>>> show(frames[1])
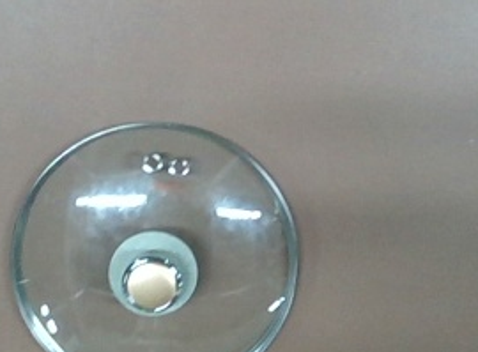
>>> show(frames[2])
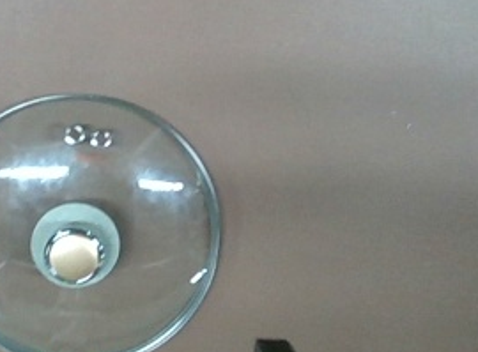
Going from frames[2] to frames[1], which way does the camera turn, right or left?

left

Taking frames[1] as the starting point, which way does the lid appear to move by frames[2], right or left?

left

